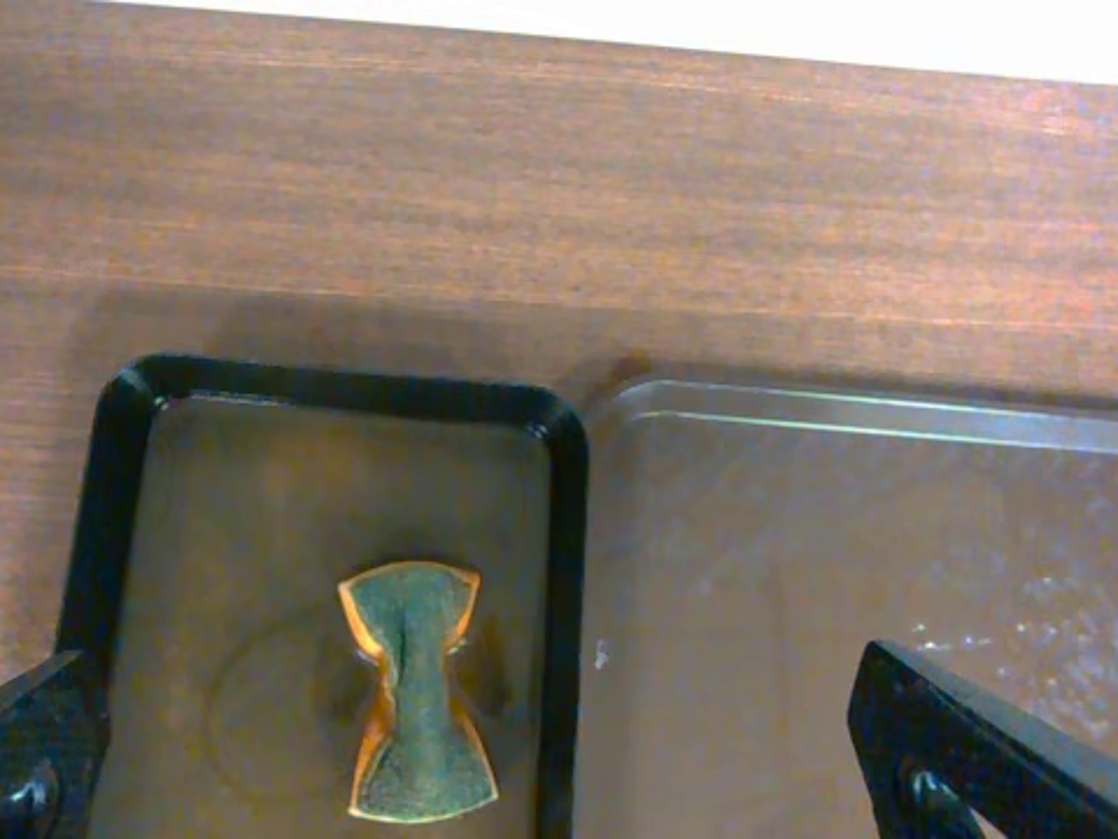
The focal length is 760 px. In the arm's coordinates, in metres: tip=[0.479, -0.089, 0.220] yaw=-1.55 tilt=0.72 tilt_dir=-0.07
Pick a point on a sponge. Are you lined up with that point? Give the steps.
Sponge: pixel (413, 686)
Where the gripper would land if lowered vertically: (435, 644)
Error right in the picture ≈ -0.008 m
Error up in the picture ≈ -0.015 m
Picture right, in the arm's axes = (cos(yaw), sin(yaw)) = (cos(-1.55), sin(-1.55)) = (0.021, -1.000)
Picture up, in the arm's axes = (-sin(yaw), cos(yaw)) = (1.000, 0.021)
Move = error right * picture right + error up * picture up = -0.008 * (0.021, -1.000) + (-0.015) * (1.000, 0.021) = (-0.015, 0.008) m
New position = tip + move = (0.479, -0.089) + (-0.015, 0.008) = (0.464, -0.081) m
Distance to move = sqrt((-0.015)^2 + 0.008^2) = 0.017 m
Lined up (within 0.02 m)? 0.017 < 0.02, so yes
